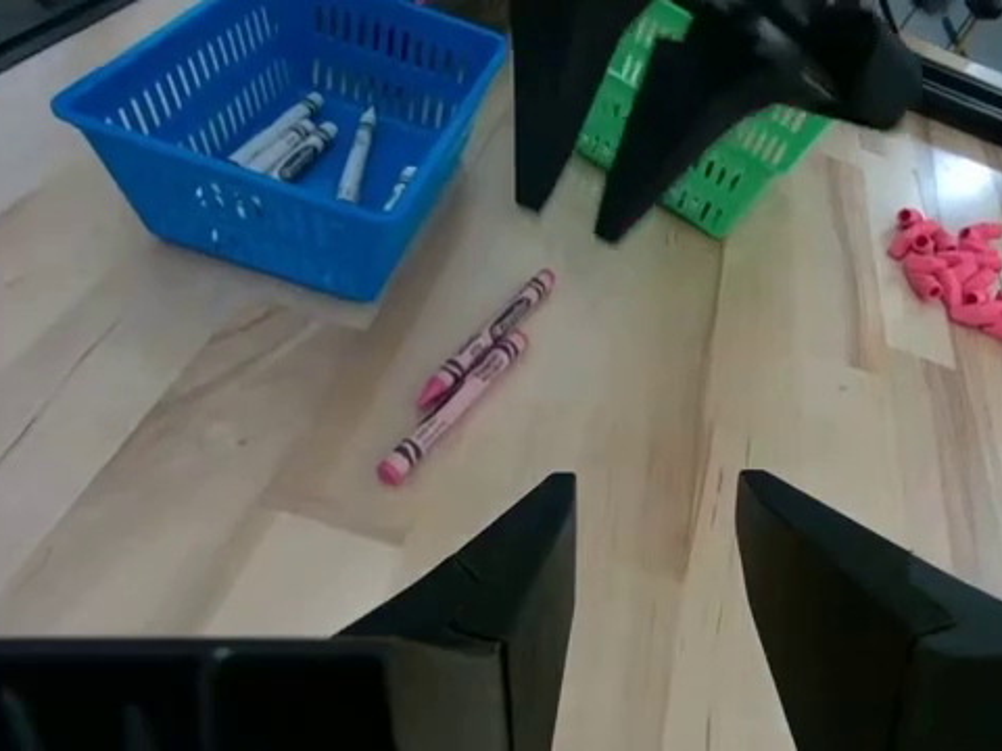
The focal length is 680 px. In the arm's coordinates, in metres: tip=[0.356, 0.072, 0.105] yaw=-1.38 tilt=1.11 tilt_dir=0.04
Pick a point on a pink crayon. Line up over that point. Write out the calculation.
Pink crayon: pixel (533, 293)
Going straight down, the gripper lands at: (522, 705)
Gap right in the image: about -0.012 m
Gap up in the image: about 0.161 m
Image right, in the arm's axes = (cos(yaw), sin(yaw)) = (cos(-1.38), sin(-1.38)) = (0.190, -0.982)
Image up, in the arm's axes = (-sin(yaw), cos(yaw)) = (0.982, 0.190)
Move = gap right * image right + gap up * image up = -0.012 * (0.190, -0.982) + 0.161 * (0.982, 0.190) = (0.156, 0.042) m
Target = tip + move = (0.356, 0.072) + (0.156, 0.042) = (0.512, 0.114) m
Distance to move = sqrt(0.156^2 + 0.042^2) = 0.162 m
Lined up before the move (within 0.02 m)? 0.162 >= 0.02, so no
